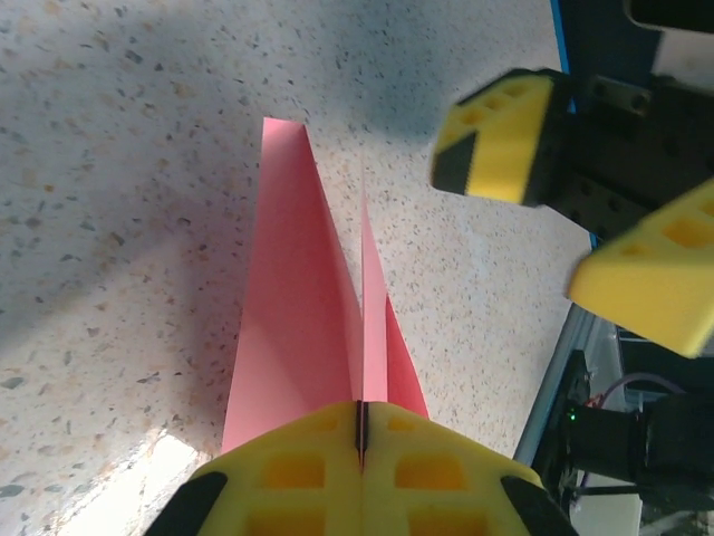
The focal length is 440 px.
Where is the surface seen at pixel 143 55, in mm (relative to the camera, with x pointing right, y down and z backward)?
(-67, -66, -134)

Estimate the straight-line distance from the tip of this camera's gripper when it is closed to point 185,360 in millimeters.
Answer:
76

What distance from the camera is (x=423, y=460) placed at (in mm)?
68

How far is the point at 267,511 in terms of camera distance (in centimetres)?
5.6

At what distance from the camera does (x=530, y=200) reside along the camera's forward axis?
0.212 meters

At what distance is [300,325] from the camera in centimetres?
16.2

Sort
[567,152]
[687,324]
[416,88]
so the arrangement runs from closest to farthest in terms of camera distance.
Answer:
1. [687,324]
2. [567,152]
3. [416,88]

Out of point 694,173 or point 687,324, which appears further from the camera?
point 694,173

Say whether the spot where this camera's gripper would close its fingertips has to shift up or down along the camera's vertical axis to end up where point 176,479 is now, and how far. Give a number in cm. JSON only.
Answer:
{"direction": "down", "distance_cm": 3.4}

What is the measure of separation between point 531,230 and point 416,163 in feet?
0.654

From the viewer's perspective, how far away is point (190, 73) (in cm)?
14.6

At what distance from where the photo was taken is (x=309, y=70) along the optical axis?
18.9 cm

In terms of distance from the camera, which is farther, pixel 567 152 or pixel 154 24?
pixel 567 152

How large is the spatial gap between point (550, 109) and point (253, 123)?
125mm

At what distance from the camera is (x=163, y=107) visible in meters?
0.139

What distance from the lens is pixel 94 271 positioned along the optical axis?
4.83 inches

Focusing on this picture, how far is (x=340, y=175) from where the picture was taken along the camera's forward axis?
20.3cm

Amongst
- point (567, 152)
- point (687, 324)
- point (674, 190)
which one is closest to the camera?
point (687, 324)

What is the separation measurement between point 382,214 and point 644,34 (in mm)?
491

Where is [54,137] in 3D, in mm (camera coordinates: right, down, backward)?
(-82, -35, -116)

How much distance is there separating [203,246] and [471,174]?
113mm

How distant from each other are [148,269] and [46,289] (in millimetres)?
28

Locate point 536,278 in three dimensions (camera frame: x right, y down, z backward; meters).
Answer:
(0.169, 0.011, -0.409)

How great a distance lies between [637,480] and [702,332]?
337 mm

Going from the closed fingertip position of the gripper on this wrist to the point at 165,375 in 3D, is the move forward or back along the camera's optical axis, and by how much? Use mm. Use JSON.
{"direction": "forward", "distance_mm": 44}

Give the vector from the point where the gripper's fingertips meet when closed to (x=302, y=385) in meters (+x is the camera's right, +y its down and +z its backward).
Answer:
(-0.021, 0.008, -0.064)

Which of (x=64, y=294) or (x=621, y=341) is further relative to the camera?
(x=621, y=341)
